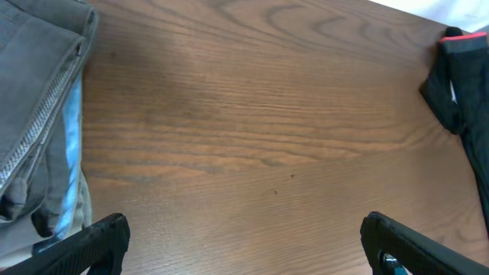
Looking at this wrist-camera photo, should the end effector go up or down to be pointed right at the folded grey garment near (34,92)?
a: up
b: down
a
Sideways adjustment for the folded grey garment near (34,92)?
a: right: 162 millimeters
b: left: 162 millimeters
b
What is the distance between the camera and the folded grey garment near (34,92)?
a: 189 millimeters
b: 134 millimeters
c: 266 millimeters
a
